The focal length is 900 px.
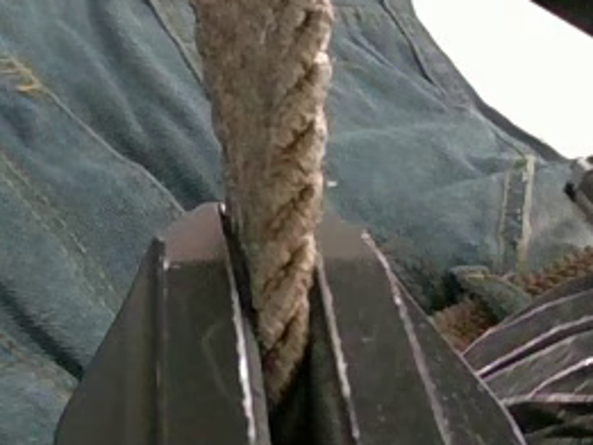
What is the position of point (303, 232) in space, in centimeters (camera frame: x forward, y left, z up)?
(7.2, 0.0, -0.1)

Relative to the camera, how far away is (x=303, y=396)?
7.1 centimetres

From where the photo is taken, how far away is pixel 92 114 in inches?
10.80

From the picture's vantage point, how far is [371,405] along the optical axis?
66mm

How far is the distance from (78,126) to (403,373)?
0.21 metres

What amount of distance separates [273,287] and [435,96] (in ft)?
1.23

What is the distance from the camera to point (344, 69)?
1.342 ft

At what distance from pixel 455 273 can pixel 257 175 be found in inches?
8.54

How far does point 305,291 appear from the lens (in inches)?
2.84

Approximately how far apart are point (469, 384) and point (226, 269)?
0.02 m

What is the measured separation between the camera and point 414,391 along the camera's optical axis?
0.222 ft

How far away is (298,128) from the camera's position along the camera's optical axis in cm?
7.1

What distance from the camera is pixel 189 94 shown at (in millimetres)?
309

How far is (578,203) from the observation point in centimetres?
26.4

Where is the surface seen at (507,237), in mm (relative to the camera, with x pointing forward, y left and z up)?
(313, -70, -5)

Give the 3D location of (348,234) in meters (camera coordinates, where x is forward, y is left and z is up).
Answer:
(0.080, -0.004, -0.001)

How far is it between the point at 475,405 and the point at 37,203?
18.1cm

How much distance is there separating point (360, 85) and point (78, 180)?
19.2 centimetres
